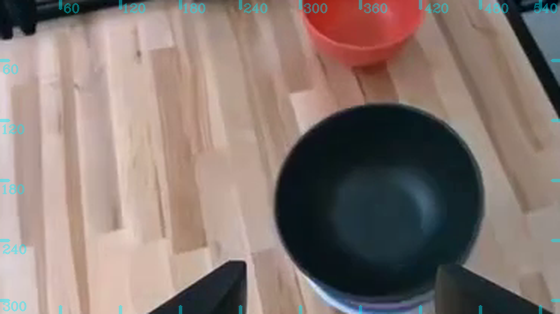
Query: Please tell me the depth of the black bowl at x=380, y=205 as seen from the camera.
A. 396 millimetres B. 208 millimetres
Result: A
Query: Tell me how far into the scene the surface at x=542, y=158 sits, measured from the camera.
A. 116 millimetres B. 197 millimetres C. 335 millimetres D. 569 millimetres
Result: D
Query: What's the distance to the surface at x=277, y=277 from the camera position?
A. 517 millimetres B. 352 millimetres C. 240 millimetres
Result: A
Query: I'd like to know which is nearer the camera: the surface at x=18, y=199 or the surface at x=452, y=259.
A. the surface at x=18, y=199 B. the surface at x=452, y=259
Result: B
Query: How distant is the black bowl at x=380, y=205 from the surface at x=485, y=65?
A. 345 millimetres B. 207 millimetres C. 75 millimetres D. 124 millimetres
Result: A
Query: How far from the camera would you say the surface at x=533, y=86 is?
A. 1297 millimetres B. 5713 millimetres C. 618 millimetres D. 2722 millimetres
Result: C
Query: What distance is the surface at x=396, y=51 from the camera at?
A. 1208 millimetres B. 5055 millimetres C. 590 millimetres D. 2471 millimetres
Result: C
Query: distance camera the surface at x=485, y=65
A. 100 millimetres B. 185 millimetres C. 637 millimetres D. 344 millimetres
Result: C
